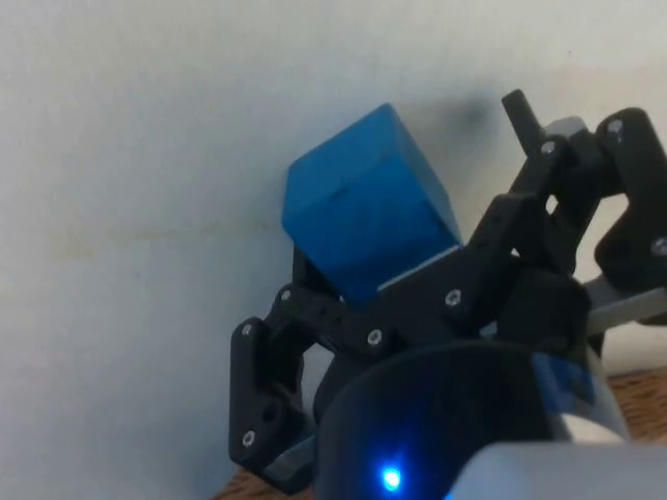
1. The spot at (45,235) and the spot at (60,192): distance (inches)? Digits only.
1.0
2. Is the spot at (45,235) more than 20 inches from where the picture was taken?
no
3. Check whether the spot at (114,447) lies at a greater depth than the spot at (138,288).
yes
